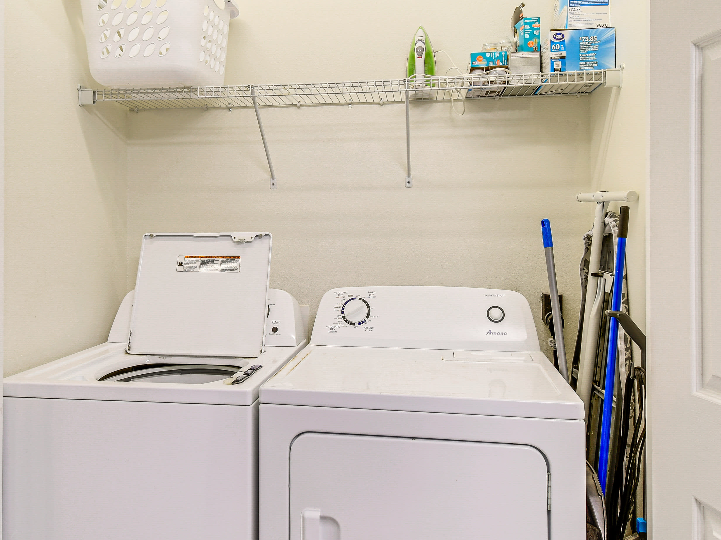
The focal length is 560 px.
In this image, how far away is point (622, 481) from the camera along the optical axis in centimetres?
156

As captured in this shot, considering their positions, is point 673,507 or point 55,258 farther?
point 55,258

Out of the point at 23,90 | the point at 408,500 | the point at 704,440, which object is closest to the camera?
the point at 704,440

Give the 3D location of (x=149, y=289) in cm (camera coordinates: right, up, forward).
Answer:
(-76, -7, 194)

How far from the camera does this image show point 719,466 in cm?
95

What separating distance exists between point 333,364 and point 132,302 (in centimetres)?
84

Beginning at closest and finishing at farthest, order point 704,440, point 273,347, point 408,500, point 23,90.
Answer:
point 704,440, point 408,500, point 23,90, point 273,347

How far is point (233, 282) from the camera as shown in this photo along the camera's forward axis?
6.33 ft

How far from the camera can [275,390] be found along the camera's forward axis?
1349mm

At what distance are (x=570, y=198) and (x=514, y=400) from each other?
3.76 feet

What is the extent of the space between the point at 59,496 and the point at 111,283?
98 cm

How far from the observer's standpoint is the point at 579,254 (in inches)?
85.8

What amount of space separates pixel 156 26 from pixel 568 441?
5.48 ft

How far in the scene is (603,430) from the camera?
159cm

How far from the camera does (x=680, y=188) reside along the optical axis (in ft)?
3.34

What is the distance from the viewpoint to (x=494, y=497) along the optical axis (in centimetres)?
129

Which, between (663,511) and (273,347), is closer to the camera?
(663,511)

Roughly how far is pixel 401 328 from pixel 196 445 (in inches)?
34.0

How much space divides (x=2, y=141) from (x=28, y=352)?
640 mm

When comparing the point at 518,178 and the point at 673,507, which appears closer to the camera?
the point at 673,507

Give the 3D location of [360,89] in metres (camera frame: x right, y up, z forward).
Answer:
(-0.01, 0.70, 2.15)

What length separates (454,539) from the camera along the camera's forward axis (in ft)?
4.24

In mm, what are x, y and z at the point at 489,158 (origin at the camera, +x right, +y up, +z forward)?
(488, 431, 2192)
